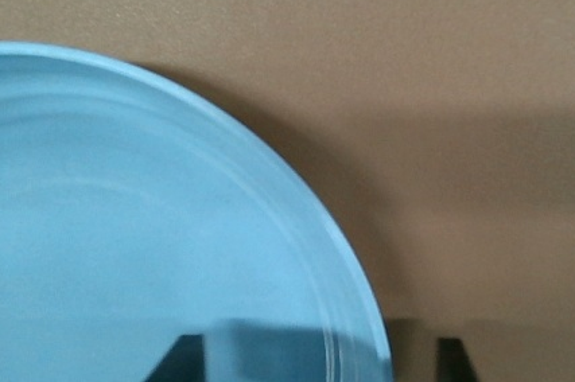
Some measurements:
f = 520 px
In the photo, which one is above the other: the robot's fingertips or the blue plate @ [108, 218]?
The blue plate @ [108, 218]

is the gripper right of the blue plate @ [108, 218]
Yes

